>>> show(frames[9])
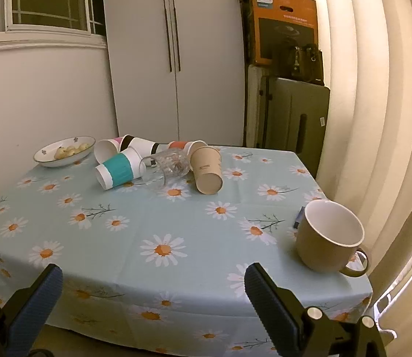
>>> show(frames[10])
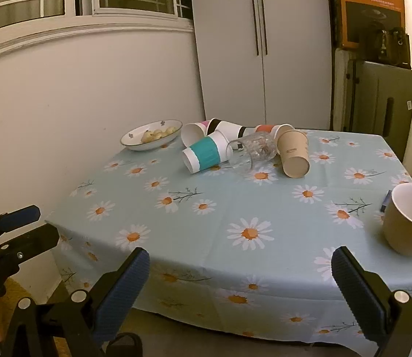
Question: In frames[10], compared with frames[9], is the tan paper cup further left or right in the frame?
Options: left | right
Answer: right

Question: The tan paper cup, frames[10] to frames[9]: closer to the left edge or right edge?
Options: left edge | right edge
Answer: left edge

